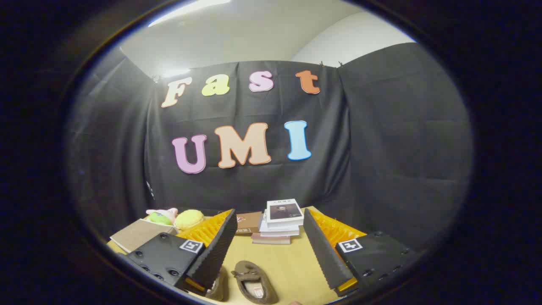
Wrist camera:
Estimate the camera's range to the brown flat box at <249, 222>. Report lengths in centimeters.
Somewhere near 58.1 cm.
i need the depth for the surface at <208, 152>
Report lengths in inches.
Roughly 36.1 in.
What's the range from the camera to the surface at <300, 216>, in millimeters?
I'd say 548 mm.
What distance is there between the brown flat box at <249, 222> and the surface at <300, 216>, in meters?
I get 0.239 m.
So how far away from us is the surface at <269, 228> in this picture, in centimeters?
Its depth is about 51.1 cm.
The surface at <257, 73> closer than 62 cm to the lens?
no
